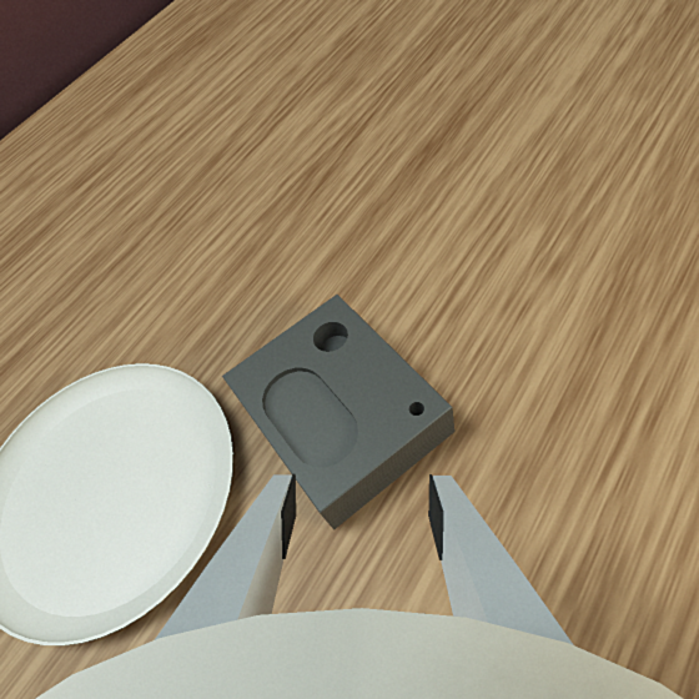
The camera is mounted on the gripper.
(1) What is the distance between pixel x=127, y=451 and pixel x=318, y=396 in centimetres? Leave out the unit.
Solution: 10.9
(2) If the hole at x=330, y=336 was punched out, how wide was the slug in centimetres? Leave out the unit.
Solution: 1.8
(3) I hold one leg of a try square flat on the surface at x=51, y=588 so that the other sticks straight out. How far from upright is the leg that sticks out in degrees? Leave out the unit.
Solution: 0
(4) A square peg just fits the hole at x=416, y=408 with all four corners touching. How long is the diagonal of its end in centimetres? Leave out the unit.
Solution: 0.7
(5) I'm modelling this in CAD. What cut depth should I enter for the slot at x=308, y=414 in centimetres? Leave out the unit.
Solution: 0.4
